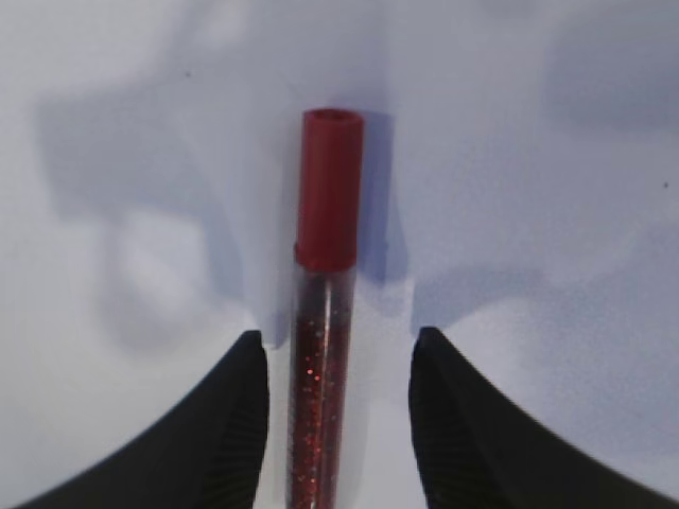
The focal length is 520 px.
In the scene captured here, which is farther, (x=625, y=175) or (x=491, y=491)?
(x=625, y=175)

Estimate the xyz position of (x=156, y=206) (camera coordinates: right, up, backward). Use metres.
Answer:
(-0.043, 0.007, -0.120)

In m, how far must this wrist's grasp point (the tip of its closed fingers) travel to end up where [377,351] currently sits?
0.02

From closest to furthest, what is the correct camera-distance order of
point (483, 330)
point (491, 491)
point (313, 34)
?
point (491, 491)
point (313, 34)
point (483, 330)

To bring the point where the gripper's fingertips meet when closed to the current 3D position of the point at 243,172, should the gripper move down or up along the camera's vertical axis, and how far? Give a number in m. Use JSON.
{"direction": "up", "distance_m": 0.039}

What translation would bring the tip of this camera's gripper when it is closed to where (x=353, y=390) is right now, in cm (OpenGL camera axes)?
(0.4, -1.7, -2.2)

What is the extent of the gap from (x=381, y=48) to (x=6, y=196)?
3.56 inches

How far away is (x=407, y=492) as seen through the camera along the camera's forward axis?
0.16m

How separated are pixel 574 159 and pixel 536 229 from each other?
0.058 feet

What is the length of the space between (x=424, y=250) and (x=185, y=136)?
6.0 cm

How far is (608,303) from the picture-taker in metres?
0.13

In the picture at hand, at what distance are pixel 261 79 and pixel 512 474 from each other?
84 mm

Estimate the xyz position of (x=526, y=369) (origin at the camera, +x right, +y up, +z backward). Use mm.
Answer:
(49, -36, -139)

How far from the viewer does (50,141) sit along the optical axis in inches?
4.49

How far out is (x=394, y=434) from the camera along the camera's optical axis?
0.15 m

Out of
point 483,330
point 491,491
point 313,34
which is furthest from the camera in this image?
point 483,330

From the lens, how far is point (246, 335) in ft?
0.37

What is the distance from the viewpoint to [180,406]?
0.277 feet

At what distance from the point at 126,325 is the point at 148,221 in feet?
0.10

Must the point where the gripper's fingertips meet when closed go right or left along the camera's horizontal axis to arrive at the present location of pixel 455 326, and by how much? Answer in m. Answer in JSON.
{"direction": "right", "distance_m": 0.030}

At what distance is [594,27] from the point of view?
0.10 metres

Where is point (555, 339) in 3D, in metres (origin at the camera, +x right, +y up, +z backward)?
(0.055, -0.027, -0.135)

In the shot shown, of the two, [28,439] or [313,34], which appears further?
[28,439]

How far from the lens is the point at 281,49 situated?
0.10 m

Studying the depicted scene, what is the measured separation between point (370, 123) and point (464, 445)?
6.5cm

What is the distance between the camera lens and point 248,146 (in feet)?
0.37

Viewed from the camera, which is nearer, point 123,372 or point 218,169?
point 218,169
